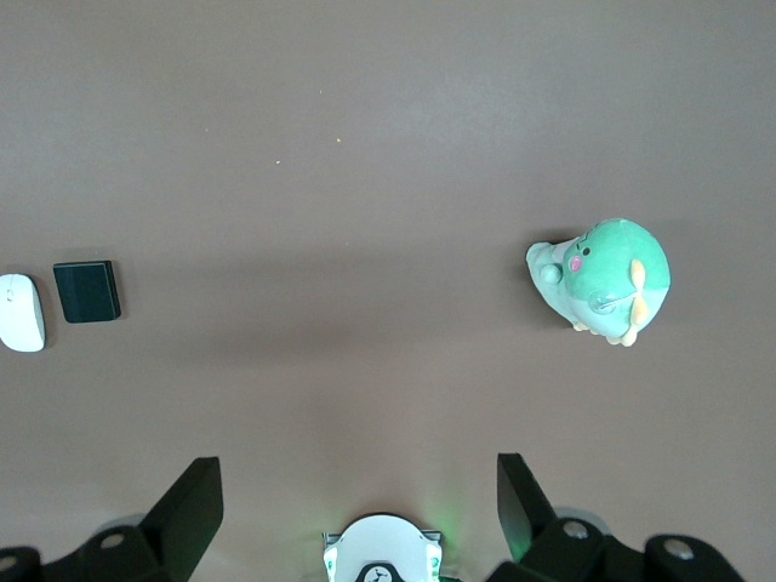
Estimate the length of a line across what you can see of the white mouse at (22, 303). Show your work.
Real size: about 11.0 cm
Endpoints: (22, 274), (22, 351)
Size in pixels = 351 - 274 = 77 px
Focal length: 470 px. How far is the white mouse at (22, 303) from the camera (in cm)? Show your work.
Depth = focal length * real size / size in pixels = 470 * 11.0 / 77 = 67.1 cm
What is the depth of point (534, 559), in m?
0.094
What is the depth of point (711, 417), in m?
0.691
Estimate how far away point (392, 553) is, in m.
0.679
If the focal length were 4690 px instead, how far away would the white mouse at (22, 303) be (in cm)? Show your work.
Depth = focal length * real size / size in pixels = 4690 * 11.0 / 77 = 670.0 cm
